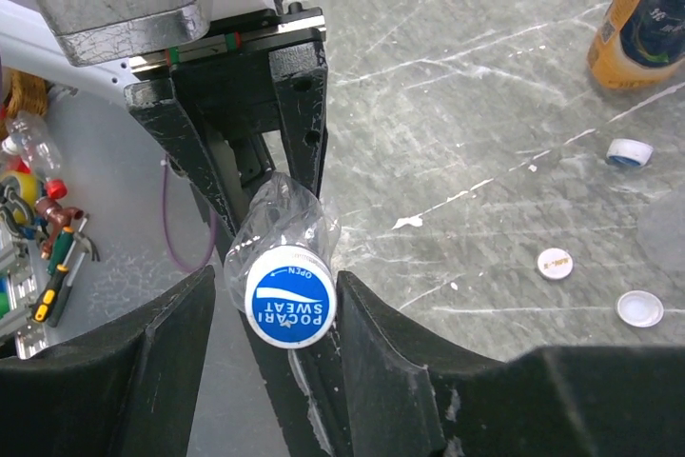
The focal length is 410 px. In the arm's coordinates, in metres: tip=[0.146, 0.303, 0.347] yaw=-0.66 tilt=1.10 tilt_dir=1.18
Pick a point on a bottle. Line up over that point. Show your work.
Bottle: at (638, 42)
Going straight down, the gripper lands at: (273, 278)
Error right in the picture ≈ 0.181 m
Error up in the picture ≈ 0.186 m
Picture right, in the arm's axes = (cos(yaw), sin(yaw)) = (cos(-0.66), sin(-0.66)) = (0.790, -0.613)
Picture up, in the arm's axes = (-sin(yaw), cos(yaw)) = (0.613, 0.790)
Move = error right × picture right + error up × picture up = 0.181 × (0.790, -0.613) + 0.186 × (0.613, 0.790) = (0.257, 0.036) m
New position = tip + move = (0.146, 0.303) + (0.257, 0.036) = (0.403, 0.339) m
Distance to move = √(0.257² + 0.036²) = 0.260 m
Lined up to begin with (within 0.02 m)? 0.260 ≥ 0.02, so no
